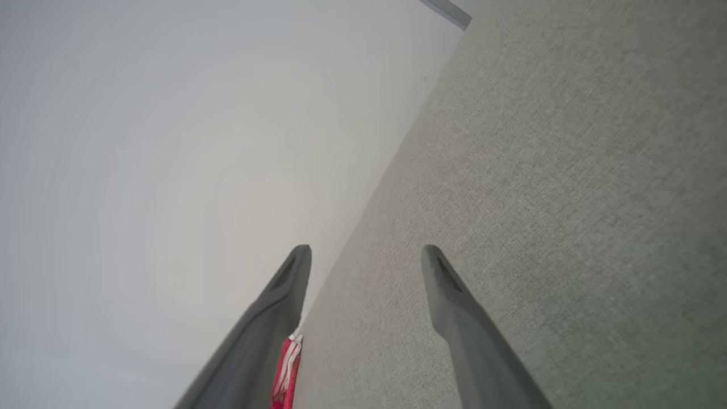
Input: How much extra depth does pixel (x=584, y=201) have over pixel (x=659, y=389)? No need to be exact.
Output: approx. 4 centimetres
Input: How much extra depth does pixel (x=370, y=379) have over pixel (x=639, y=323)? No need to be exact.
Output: approx. 15 centimetres
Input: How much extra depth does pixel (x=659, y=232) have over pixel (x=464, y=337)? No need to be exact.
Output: approx. 3 centimetres
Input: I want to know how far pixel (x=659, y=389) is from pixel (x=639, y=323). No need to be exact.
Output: approx. 2 centimetres
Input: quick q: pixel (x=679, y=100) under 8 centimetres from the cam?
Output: no
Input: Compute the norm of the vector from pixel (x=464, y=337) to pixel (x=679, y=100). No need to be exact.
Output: approx. 13 centimetres
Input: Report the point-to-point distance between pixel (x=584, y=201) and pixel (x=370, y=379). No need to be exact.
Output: approx. 22 centimetres
